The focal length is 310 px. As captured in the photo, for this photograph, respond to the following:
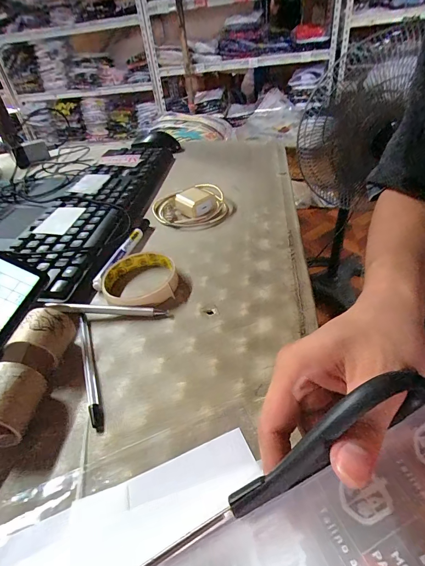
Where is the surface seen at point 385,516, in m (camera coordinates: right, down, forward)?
(0.075, 0.101, 0.136)

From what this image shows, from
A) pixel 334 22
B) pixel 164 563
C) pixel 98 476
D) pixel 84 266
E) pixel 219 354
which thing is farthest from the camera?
pixel 334 22

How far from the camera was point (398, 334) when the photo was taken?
163 millimetres

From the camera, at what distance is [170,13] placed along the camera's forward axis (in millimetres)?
2187

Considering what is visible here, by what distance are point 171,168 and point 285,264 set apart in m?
0.382

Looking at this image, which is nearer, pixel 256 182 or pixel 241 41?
pixel 256 182

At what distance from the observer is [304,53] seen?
2.266 m

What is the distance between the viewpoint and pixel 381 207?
0.314m

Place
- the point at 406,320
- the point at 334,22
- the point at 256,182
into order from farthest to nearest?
the point at 334,22
the point at 256,182
the point at 406,320

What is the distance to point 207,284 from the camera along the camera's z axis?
0.344m

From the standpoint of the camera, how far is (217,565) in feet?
0.439

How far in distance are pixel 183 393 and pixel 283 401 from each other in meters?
0.099

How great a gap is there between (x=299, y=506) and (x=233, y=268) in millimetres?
248

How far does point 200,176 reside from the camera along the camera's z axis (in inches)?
22.35

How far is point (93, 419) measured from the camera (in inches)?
9.10

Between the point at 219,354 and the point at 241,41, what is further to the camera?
the point at 241,41

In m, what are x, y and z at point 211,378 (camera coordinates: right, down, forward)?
(-0.001, 0.076, 0.250)

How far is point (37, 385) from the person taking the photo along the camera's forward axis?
230 mm

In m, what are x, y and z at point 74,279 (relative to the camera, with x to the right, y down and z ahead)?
(-0.153, -0.003, 0.350)

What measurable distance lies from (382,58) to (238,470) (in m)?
2.720

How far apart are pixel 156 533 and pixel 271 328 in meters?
0.169

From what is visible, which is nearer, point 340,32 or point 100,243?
point 100,243

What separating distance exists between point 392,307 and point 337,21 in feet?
9.115
